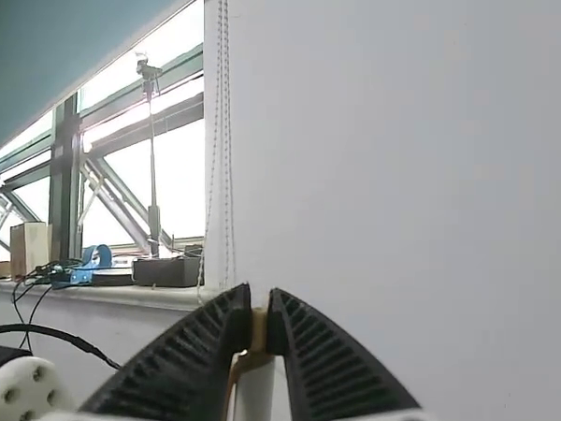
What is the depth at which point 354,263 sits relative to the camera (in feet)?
1.738

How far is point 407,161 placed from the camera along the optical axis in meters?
0.494

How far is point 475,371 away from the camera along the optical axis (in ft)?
1.377

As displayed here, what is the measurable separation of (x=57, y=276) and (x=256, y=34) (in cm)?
88.0

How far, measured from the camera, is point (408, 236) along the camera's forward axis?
19.04 inches

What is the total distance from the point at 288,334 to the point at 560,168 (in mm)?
386

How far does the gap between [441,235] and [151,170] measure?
1042mm

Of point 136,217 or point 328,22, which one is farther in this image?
point 136,217

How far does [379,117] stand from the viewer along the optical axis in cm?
52.7

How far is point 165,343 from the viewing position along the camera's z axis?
0.322 ft

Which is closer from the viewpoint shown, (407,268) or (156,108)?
(407,268)

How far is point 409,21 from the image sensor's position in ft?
1.662

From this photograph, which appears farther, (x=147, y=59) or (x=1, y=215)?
(x=1, y=215)

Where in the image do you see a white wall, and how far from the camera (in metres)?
[401,125], 0.504 metres

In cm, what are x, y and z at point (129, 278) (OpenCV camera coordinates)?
(-33.6, 15.1, 94.9)

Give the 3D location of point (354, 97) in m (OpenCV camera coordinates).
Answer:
(0.098, -0.149, 0.554)

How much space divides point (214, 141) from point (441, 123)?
1.353ft

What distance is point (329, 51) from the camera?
58.9cm

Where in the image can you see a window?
[122, 172]
